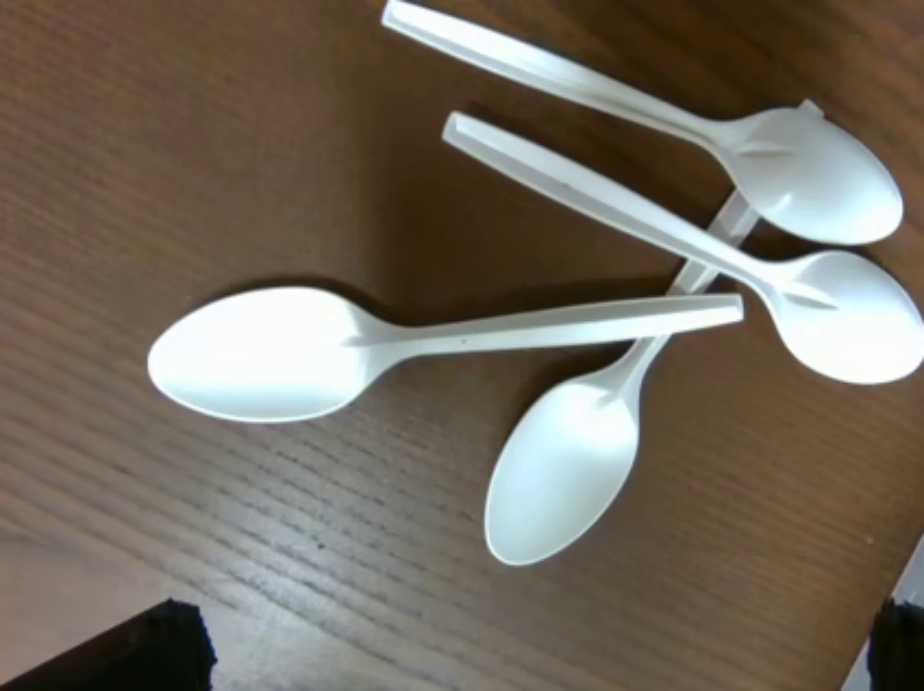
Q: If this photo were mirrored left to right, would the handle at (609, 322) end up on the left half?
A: yes
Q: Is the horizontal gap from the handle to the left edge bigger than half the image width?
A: yes
